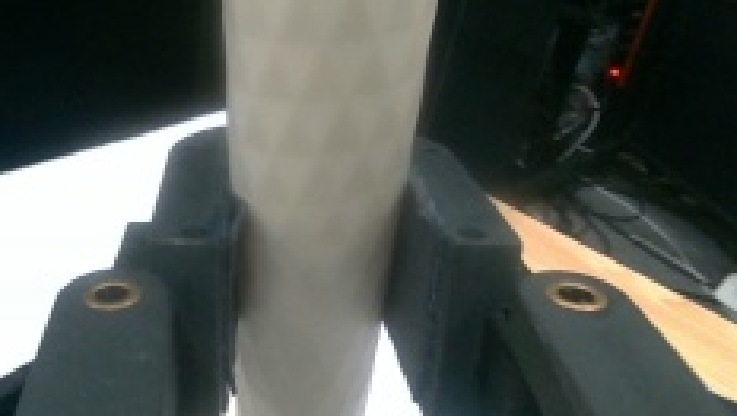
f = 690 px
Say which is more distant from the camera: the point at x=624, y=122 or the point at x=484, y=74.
The point at x=624, y=122
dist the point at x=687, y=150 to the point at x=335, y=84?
192.0 centimetres
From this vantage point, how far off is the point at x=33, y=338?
31.4 centimetres
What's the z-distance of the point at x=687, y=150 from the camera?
182.9 centimetres
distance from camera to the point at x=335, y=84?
7.3 centimetres
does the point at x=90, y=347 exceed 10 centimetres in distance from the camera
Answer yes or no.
No
